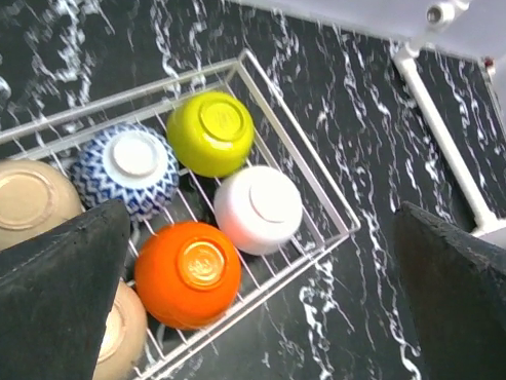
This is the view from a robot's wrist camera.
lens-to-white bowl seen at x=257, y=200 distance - 50.6 cm
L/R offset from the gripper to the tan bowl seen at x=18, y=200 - 21.8 cm left
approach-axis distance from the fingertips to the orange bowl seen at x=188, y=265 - 11.4 cm
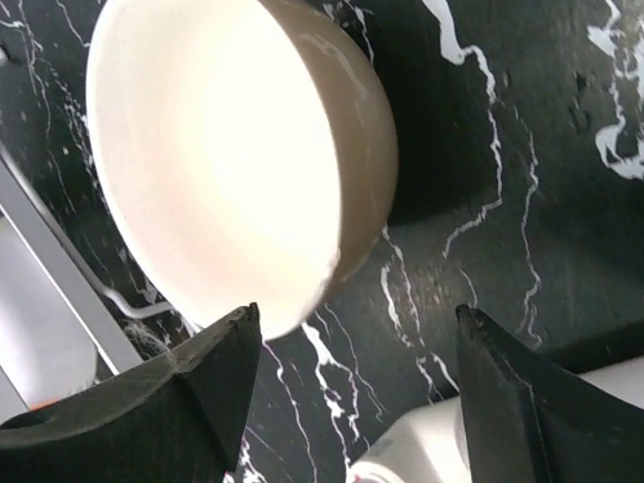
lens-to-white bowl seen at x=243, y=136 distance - 21.4 cm
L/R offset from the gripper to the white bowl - 4.5 cm left
